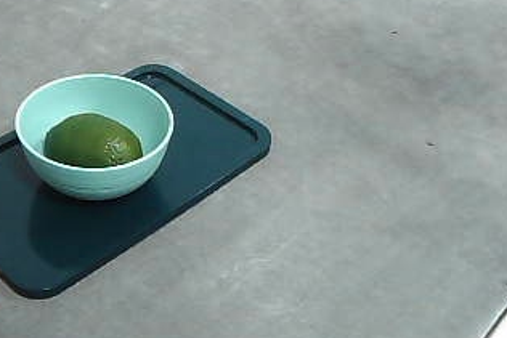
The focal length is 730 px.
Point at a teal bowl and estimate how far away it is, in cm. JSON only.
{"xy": [117, 98], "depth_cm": 60.1}
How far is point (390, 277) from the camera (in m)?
0.532
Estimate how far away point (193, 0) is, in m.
0.812
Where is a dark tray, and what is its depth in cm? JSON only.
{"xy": [44, 239], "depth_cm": 54.3}
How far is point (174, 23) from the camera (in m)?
0.777
